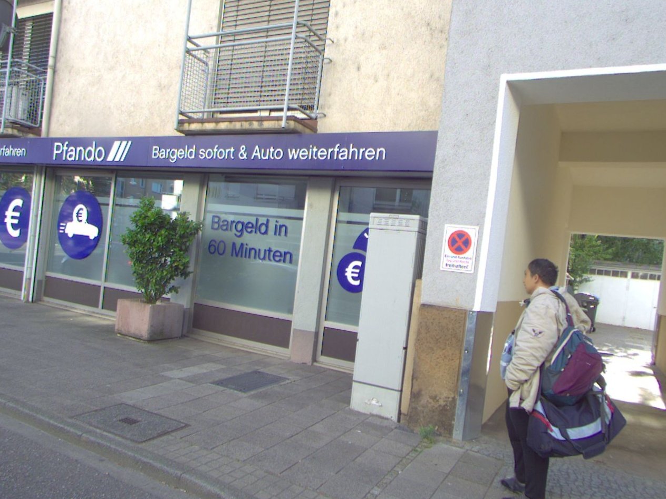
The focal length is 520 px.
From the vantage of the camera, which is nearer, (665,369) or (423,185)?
(423,185)

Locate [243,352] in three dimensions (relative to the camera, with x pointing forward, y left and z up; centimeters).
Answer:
(724, 126, -141)

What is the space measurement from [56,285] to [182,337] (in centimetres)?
339

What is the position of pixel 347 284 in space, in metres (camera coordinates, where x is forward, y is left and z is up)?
(6.79, -0.18, -0.44)

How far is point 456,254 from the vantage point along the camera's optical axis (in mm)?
4683

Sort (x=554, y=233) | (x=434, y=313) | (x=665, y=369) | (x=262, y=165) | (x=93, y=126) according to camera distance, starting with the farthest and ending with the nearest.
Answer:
(x=665, y=369)
(x=554, y=233)
(x=93, y=126)
(x=262, y=165)
(x=434, y=313)

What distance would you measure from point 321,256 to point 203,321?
224 cm

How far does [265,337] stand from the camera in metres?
7.26

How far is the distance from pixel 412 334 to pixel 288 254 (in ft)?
9.34

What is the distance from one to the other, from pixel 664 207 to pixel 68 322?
43.5 feet

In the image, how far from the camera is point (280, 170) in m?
6.73

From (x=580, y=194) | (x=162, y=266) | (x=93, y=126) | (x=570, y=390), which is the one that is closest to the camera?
(x=570, y=390)

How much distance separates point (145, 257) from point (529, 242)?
17.0 ft

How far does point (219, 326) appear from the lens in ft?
25.0

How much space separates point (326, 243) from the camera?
6859mm

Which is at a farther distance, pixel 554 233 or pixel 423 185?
pixel 554 233

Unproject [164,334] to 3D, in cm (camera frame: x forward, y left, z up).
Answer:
(725, 239, -116)

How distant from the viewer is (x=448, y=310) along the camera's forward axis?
4.63 meters

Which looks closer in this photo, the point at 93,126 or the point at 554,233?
the point at 93,126

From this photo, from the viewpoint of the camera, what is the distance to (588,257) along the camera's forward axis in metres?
26.5

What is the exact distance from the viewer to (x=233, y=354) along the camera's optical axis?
23.2ft

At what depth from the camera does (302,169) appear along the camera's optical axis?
6545mm

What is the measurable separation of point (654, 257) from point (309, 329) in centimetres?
3418
